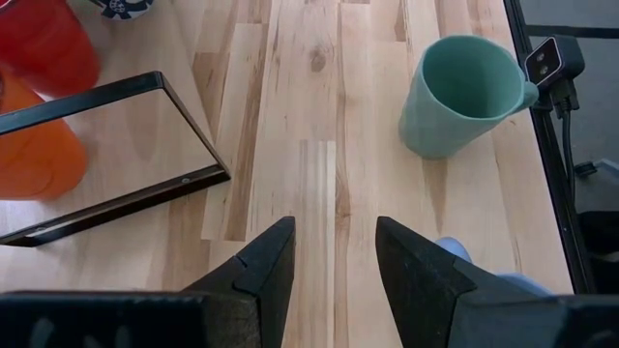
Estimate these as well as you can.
If you traced a finger across the picture starting from its left side, would it hit the green mug located at <471, 88> after the orange mug located at <44, 160>?
yes
Cutting the print down the middle and keeping only the left piece, would you still have most of the green mug located at <471, 88>?
no
Would the orange mug located at <44, 160> be on the left or right hand side of a person looking over the camera's shoulder?
left
